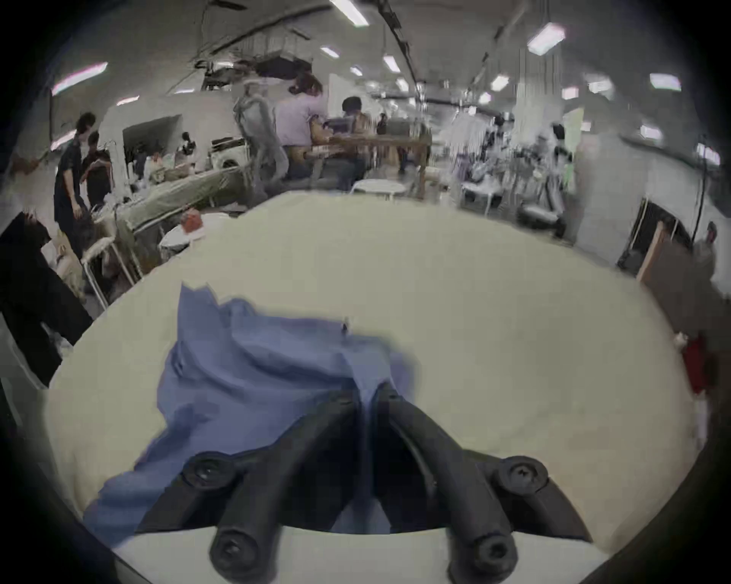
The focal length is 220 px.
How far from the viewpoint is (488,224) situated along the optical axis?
722 millimetres

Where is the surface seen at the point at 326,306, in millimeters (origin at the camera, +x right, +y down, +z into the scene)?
(-57, 20, 314)

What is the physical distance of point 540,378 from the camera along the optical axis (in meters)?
0.221

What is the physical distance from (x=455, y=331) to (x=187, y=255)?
24.63 inches

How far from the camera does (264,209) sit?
27.79 inches

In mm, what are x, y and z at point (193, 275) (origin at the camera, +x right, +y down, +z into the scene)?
(-363, -37, 364)

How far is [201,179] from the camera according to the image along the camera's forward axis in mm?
1108

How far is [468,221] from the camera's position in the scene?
72.3cm

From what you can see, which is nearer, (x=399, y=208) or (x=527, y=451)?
(x=527, y=451)

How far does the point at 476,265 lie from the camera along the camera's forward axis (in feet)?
1.442

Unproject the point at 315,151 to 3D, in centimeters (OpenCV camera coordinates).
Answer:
(-34.7, -97.5, 125.9)

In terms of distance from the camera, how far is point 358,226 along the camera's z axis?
0.564 metres

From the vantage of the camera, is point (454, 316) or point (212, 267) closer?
point (454, 316)

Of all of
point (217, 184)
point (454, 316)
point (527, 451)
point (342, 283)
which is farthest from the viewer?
point (217, 184)

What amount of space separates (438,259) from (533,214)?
269.0 cm

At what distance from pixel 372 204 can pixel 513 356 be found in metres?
0.680

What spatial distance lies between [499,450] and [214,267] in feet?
1.834

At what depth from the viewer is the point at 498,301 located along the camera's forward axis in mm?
347

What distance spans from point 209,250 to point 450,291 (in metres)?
0.563

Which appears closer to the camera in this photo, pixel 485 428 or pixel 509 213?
pixel 485 428

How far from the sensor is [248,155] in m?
1.073

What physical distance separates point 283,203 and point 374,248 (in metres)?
0.512

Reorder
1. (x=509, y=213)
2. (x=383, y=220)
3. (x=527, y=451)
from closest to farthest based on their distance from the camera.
(x=527, y=451), (x=383, y=220), (x=509, y=213)
